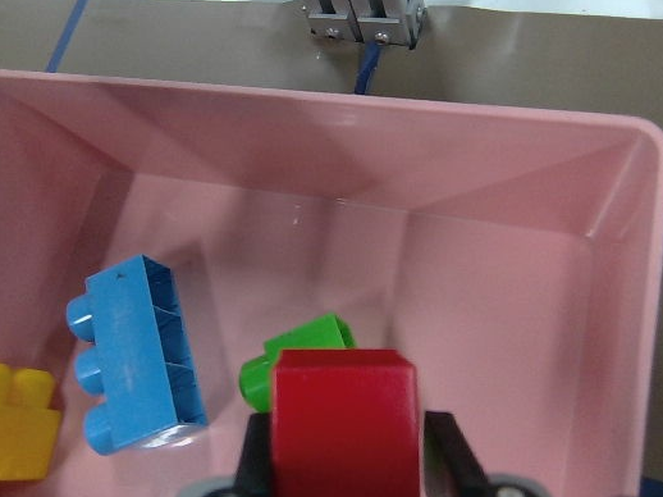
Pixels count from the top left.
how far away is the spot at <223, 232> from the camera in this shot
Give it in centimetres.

35.1 centimetres

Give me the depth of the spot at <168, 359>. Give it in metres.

0.309 metres

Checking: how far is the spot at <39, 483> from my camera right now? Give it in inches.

13.2 inches

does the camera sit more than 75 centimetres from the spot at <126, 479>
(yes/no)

No

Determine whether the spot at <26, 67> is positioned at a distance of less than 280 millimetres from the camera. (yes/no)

No

